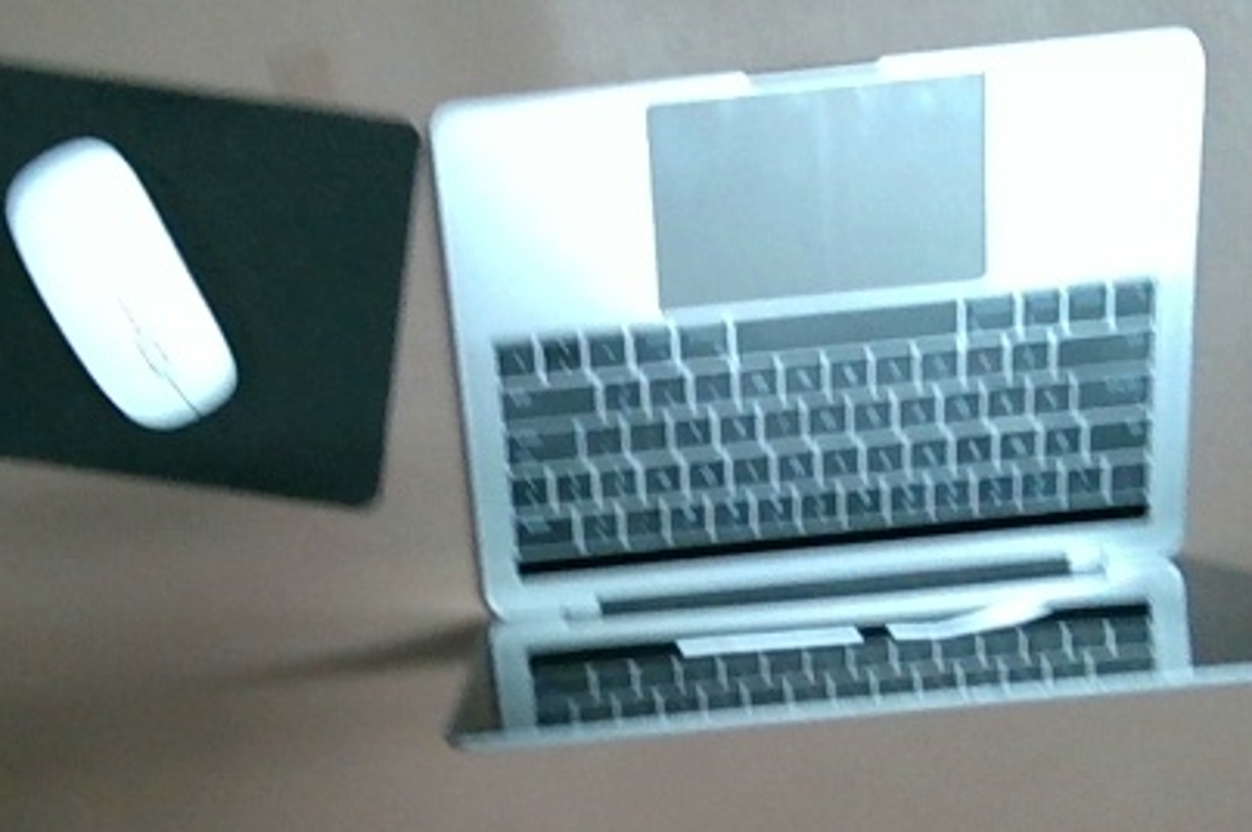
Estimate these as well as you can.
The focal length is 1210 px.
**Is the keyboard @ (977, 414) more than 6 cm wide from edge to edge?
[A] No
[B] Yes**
B

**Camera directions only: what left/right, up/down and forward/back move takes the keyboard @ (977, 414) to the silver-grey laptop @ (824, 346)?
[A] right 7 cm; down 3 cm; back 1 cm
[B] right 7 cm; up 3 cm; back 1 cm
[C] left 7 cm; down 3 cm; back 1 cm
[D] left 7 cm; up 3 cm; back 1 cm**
D

